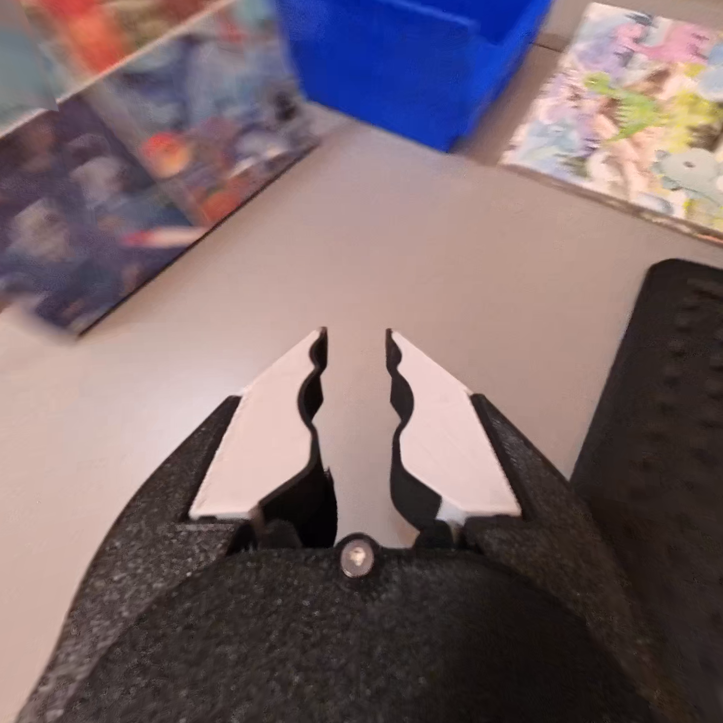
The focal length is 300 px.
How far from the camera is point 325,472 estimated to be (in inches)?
8.33

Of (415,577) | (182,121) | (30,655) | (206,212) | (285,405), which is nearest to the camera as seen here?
(415,577)

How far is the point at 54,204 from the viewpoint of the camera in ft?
0.668

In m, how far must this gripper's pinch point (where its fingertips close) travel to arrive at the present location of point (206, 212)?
0.218

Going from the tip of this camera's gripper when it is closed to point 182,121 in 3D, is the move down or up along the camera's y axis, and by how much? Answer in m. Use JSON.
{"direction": "up", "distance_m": 0.168}

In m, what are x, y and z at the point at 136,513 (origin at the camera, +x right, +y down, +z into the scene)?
(-0.046, 0.031, 0.062)

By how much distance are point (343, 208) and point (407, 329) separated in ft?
0.454

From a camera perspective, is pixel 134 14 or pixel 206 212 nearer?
pixel 134 14

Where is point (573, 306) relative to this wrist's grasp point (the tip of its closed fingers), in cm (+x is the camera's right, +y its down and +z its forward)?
(17.4, -3.1, 9.7)

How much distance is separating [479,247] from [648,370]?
15.5 cm

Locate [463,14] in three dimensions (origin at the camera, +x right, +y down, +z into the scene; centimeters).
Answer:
(11.9, -40.2, 35.2)

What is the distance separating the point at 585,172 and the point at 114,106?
388 millimetres

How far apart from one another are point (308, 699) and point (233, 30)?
1.164 feet

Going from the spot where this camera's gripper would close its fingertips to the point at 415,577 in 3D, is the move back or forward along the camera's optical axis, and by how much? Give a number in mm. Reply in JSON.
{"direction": "back", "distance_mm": 104}

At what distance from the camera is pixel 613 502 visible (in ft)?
0.607

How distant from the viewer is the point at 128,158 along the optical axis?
21.8 centimetres

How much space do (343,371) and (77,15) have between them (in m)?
0.263

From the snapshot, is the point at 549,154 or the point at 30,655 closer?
the point at 30,655

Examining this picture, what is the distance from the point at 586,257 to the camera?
0.867ft

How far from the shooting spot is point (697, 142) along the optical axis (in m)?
0.294

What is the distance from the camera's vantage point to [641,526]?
0.585ft

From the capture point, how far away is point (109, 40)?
0.187 metres

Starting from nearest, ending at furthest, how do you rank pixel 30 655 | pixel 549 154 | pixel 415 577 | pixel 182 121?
pixel 415 577, pixel 30 655, pixel 182 121, pixel 549 154

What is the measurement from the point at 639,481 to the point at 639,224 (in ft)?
0.748

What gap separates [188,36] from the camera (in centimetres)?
21.1

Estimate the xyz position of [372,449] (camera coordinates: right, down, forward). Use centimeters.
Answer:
(0.8, 6.3, 21.8)

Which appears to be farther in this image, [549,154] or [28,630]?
[549,154]
